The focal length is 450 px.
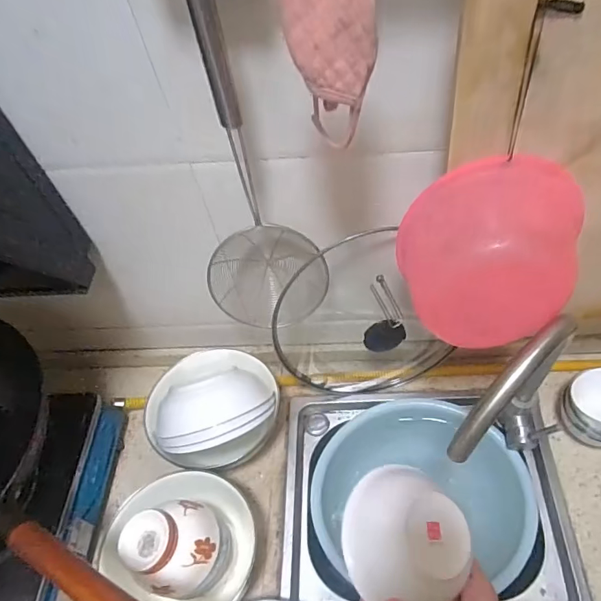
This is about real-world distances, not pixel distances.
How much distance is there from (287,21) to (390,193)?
264mm

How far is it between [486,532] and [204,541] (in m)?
0.414

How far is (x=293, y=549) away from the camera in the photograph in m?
0.617

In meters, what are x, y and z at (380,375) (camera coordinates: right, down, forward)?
(0.143, 0.136, 0.773)

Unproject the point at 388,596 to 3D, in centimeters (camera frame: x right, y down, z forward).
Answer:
(9.1, 30.2, 41.7)

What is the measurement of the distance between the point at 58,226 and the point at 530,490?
0.749 meters

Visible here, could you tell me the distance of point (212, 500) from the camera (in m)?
0.598

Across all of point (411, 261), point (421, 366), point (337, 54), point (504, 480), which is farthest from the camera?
point (421, 366)

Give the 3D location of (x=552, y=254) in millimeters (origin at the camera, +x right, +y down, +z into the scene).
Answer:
(238, -41, 418)

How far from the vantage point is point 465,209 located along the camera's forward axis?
0.438 m

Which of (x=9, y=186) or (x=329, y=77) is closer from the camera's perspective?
(x=329, y=77)

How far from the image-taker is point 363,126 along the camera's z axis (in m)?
0.524

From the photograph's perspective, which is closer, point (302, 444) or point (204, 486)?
point (204, 486)

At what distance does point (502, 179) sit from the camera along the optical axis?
0.423m

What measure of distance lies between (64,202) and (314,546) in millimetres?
575

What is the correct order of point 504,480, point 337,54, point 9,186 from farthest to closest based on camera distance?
point 504,480 > point 9,186 > point 337,54

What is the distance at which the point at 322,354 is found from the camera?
830 millimetres

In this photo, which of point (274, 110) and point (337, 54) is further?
point (274, 110)

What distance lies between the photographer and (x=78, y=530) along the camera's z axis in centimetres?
62.3

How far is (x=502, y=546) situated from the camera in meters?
0.596

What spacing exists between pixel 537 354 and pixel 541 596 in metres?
0.396

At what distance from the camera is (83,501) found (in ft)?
2.105

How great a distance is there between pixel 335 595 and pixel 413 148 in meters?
0.592
